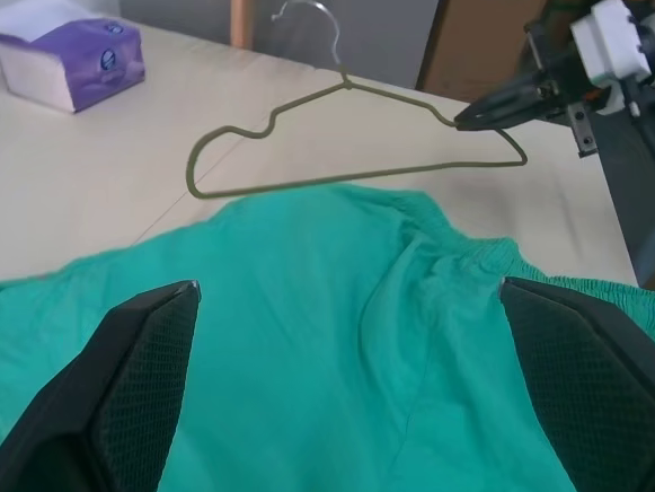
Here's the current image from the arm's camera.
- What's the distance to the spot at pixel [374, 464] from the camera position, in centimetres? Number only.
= 20.9
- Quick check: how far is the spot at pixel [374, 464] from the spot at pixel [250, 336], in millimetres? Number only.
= 98
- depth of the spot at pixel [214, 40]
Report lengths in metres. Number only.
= 0.756
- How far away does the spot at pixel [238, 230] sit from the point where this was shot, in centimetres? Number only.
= 32.9
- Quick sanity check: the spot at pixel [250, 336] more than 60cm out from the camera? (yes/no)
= No
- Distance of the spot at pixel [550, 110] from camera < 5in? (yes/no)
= No
